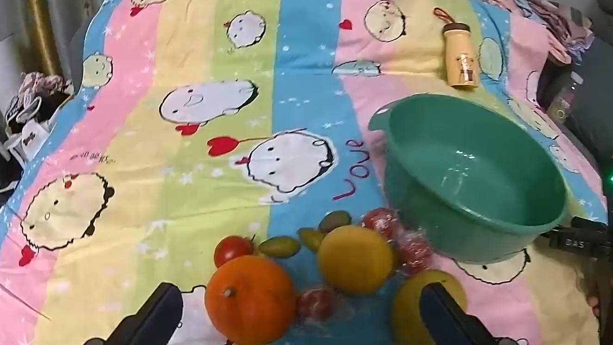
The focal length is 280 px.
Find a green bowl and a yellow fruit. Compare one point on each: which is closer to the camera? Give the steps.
Green bowl: pixel (465, 174), depth ~ 31.2 cm
Yellow fruit: pixel (355, 257), depth ~ 19.7 cm
Compare the depths: 19.7 < 31.2
Answer: yellow fruit
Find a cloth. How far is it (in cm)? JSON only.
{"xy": [209, 74], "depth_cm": 49.4}
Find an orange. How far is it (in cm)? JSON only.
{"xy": [250, 293], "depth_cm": 16.9}
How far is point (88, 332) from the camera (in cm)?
17.8
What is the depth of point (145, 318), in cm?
7.8
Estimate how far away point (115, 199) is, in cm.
27.9
